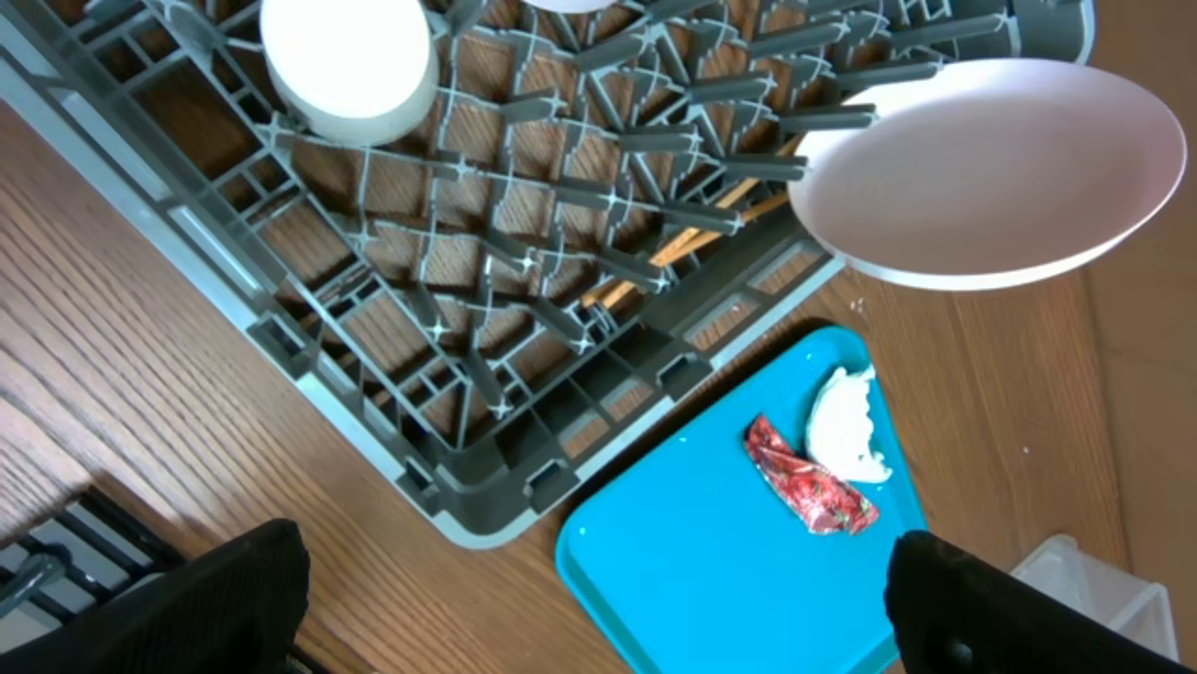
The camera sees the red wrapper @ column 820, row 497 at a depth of 50.6 cm.
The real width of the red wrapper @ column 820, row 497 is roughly 4.1 cm.
